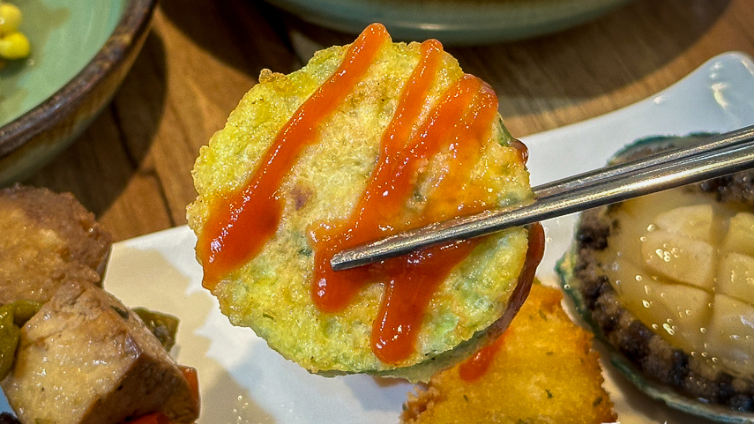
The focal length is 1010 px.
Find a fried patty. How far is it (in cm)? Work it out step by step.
Position in the image: (336, 199)
Endpoints: (257, 85), (458, 355)
Size in the image = √((458 - 257)² + (355 - 85)²) = 337 px
True size ≈ 5.1 cm
Distance = focal length · true size / size in the image = 1010 · 5.1 / 337 = 15.3 cm
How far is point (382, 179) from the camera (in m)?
0.149
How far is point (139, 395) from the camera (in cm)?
18.0
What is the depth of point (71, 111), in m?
0.211
